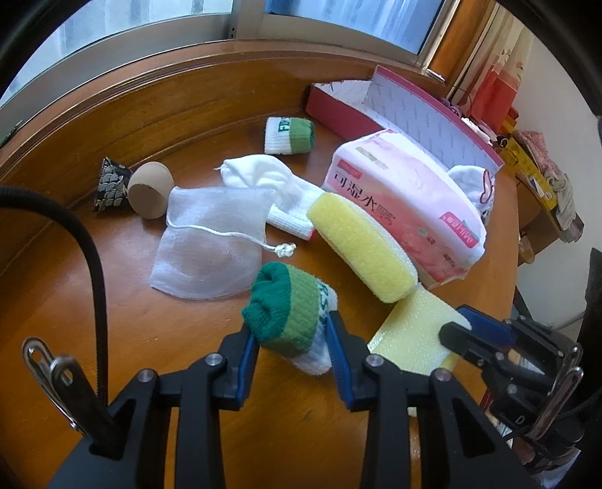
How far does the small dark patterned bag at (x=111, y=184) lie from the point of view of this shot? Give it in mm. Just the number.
140
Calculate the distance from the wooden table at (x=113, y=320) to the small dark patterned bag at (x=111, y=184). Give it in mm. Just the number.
108
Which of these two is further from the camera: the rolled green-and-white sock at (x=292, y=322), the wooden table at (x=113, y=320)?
wooden table
